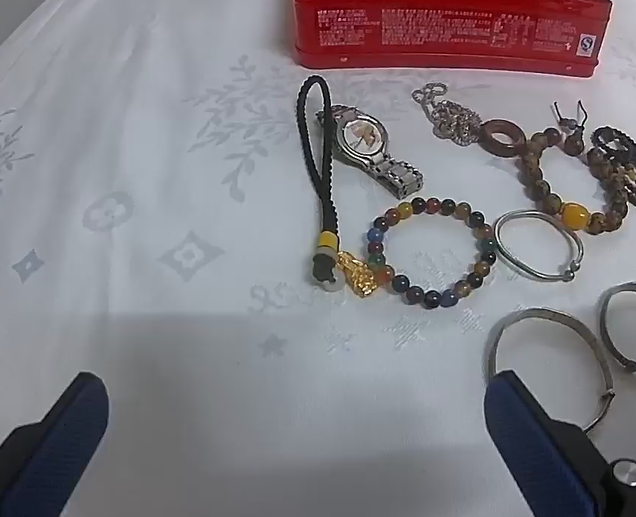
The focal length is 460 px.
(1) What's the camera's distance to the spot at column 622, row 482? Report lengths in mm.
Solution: 62 mm
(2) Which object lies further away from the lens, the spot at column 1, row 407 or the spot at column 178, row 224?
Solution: the spot at column 178, row 224
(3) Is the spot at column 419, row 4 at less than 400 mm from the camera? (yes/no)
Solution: yes
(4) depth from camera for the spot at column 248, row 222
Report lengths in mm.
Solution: 233 mm
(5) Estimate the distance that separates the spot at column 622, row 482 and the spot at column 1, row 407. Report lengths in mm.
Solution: 241 mm
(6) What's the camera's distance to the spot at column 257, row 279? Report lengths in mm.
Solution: 213 mm
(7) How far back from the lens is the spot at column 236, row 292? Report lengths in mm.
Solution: 209 mm
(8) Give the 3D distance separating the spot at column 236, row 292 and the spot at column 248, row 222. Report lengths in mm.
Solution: 42 mm
